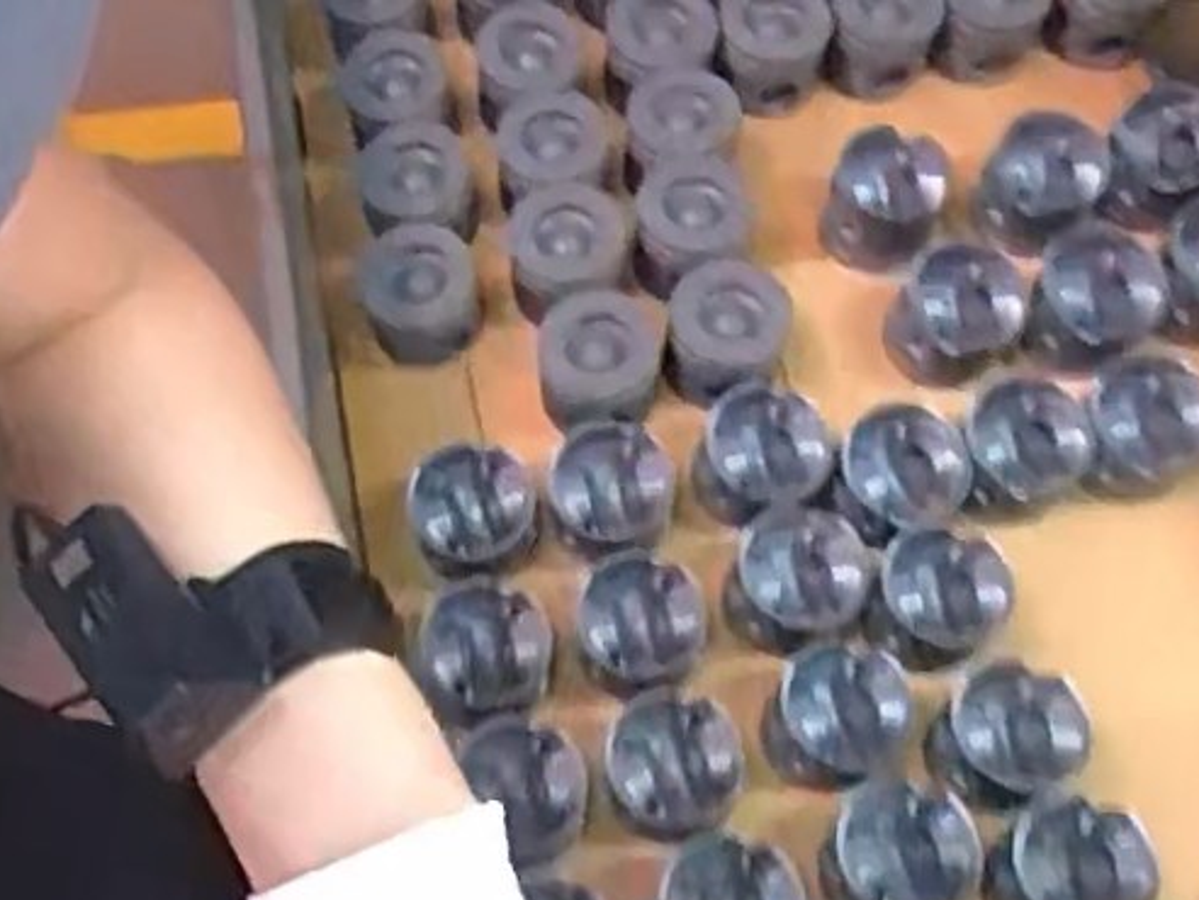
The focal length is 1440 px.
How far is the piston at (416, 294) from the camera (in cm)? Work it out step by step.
Opposite edges: (417, 222), (417, 366)
Actual size ≈ 11.3 cm
Apparent size = 366 - 222 = 144 px
Depth = focal length * actual size / apparent size = 1440 * 11.3 / 144 = 113.0 cm
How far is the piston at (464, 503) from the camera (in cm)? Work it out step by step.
Opposite edges: (467, 443), (467, 576)
Actual size ≈ 9.7 cm
Apparent size = 576 - 443 = 133 px
Depth = focal length * actual size / apparent size = 1440 * 9.7 / 133 = 105.0 cm
